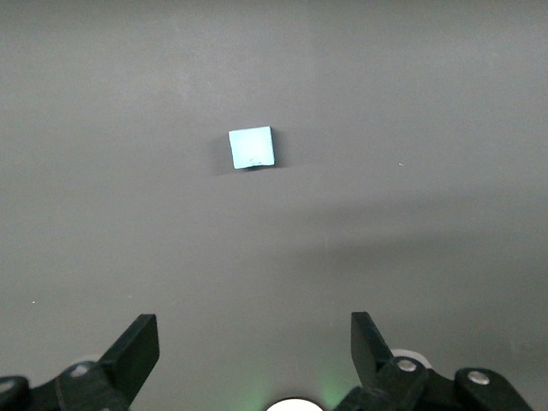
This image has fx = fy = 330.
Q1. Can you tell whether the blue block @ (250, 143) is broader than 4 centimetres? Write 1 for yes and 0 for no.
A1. 1

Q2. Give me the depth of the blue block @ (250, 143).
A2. Roughly 505 millimetres from the viewpoint.

